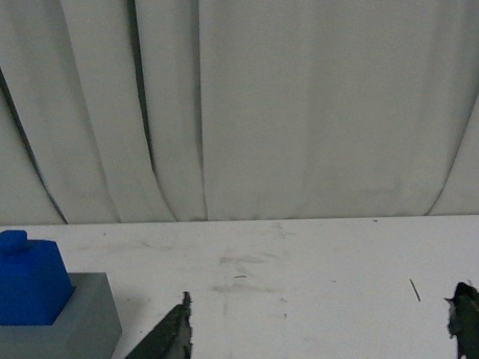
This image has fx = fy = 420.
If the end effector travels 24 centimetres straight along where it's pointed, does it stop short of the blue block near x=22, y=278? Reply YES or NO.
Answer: NO.
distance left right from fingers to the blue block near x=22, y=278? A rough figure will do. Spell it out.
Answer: Nineteen centimetres left.
